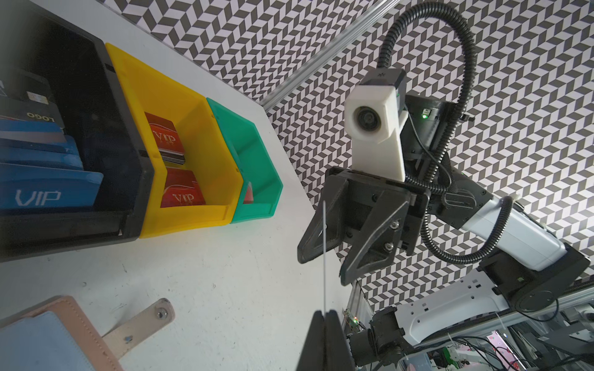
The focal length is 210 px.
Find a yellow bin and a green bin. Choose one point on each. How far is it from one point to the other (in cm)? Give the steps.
Yellow bin: at (206, 150), depth: about 31.8 cm
Green bin: at (257, 150), depth: about 43.6 cm
Gap across the image: about 5.4 cm
Depth gap = 43.6 - 31.8 = 11.8 cm
Distance = sqrt(gap across the image^2 + depth gap^2) = sqrt(5.4^2 + 11.8^2) = 13.0 cm
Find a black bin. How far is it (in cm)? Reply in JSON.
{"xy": [129, 135], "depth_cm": 18.9}
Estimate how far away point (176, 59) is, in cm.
44.8
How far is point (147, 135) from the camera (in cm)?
20.1
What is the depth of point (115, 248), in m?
0.21
